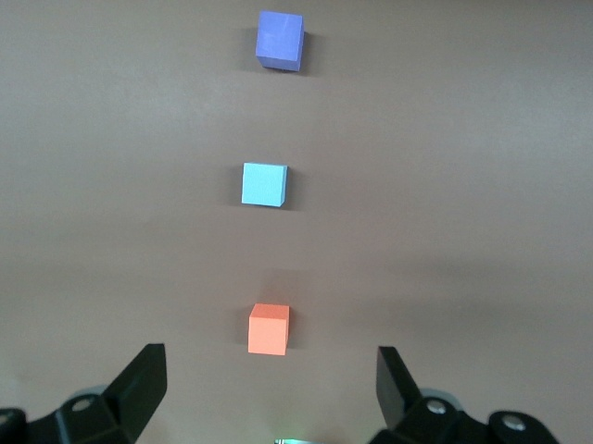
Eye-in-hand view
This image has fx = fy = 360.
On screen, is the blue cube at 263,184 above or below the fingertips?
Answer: above
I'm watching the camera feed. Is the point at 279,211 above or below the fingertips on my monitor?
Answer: above
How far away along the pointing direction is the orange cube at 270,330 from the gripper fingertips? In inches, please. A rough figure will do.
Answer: 16
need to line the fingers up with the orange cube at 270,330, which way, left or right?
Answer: left
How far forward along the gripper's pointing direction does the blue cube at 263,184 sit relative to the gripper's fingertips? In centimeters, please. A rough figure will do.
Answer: 38
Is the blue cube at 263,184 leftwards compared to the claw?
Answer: yep
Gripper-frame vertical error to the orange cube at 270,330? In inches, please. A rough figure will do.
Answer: down: 6
